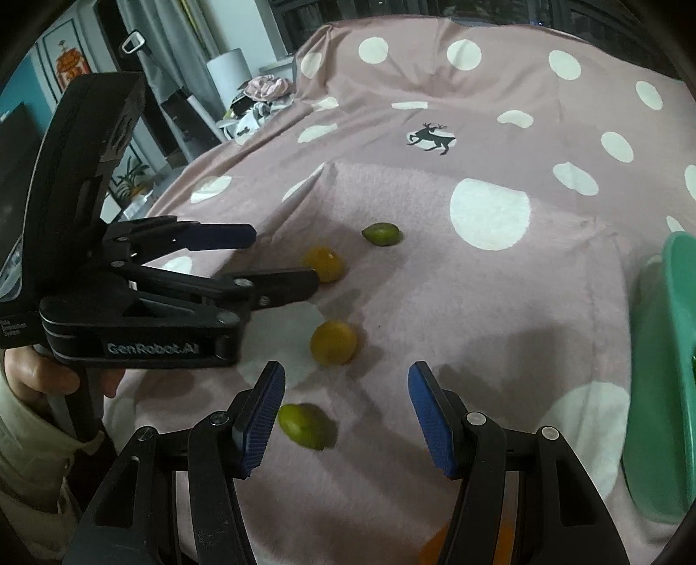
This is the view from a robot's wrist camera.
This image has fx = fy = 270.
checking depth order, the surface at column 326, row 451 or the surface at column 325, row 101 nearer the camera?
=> surface at column 326, row 451
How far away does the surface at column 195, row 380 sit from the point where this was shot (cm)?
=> 16.5
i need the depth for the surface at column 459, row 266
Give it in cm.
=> 18.3
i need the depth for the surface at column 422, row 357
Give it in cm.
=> 15.3
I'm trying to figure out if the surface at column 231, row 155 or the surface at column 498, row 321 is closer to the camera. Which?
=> surface at column 498, row 321
